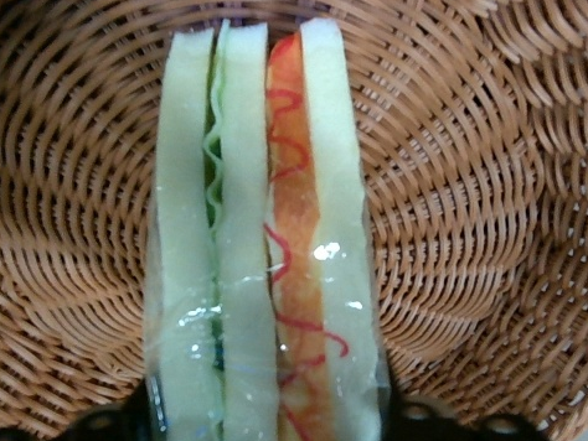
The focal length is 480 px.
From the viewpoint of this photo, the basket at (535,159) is 16.7 centimeters away.
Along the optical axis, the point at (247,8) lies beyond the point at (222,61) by 2.1 centimeters.
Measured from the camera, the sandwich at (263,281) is 11.4 centimeters away.
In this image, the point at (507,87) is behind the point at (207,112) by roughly 3.2 centimeters.
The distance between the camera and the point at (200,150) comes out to 12.0 centimeters.
